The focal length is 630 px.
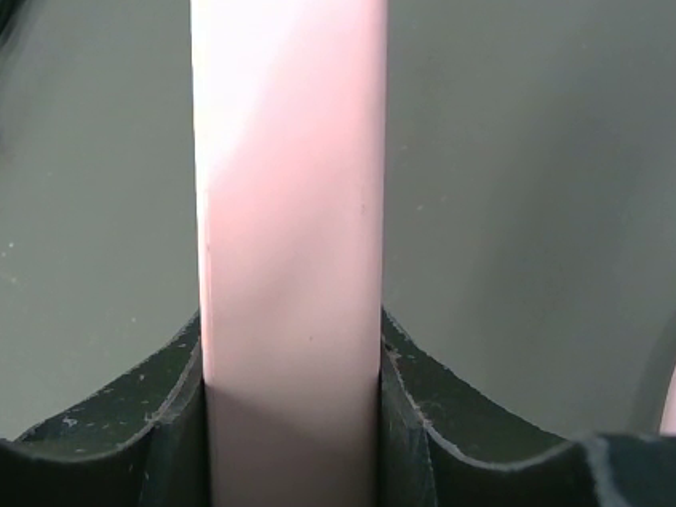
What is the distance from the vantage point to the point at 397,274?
10.29 inches

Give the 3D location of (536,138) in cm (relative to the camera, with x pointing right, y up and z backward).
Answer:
(8.0, 4.6, -25.3)

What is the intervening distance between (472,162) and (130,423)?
8.20 inches

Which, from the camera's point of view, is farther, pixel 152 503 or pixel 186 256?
pixel 186 256

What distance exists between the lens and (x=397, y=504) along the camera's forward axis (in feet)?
0.303

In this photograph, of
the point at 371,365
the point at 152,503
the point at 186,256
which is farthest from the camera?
the point at 186,256

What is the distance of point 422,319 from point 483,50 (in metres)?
0.119

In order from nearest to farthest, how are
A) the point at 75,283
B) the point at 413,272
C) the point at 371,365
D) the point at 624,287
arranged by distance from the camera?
the point at 371,365 → the point at 624,287 → the point at 413,272 → the point at 75,283

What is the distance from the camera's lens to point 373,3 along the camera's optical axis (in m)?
0.084

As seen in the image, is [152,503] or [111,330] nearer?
[152,503]

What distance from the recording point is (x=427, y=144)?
0.269 meters

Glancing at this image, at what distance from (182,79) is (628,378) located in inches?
9.86

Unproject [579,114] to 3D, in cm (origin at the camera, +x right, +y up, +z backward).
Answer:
(9.6, 5.5, -24.9)

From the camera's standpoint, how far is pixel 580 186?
24.3 cm

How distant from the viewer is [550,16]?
0.860ft

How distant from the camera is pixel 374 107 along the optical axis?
88mm

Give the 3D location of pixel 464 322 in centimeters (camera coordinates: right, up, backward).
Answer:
(4.9, -2.7, -24.8)

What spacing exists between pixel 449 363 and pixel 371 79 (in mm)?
178

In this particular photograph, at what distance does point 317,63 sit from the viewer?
3.31 inches

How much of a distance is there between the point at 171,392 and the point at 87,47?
0.326 meters

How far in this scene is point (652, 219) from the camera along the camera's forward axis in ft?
0.761

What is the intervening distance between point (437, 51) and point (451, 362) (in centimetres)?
13.5

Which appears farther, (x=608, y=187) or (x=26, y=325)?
(x=26, y=325)
